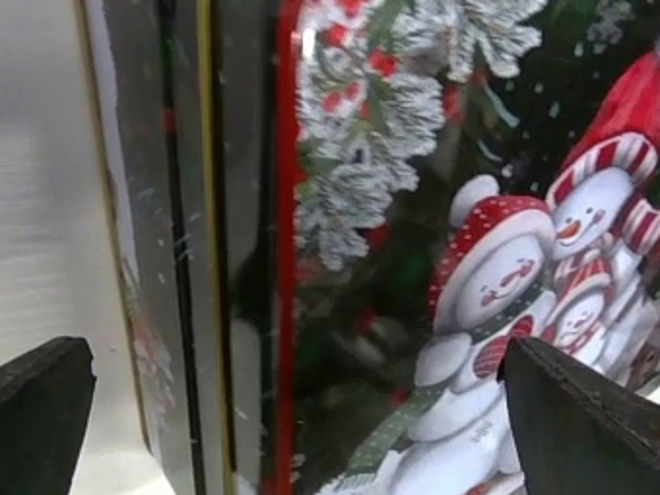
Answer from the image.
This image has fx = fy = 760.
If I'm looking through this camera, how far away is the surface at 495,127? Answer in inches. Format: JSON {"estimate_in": 5.0}
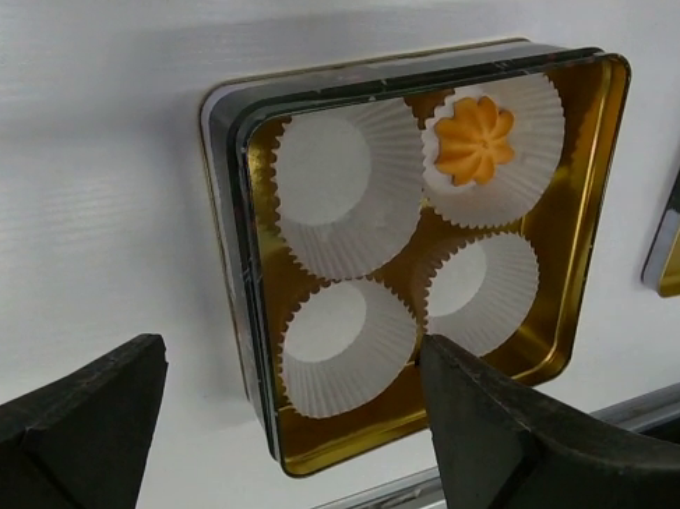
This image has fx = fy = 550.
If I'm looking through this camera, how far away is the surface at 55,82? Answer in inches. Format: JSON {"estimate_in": 7.3}
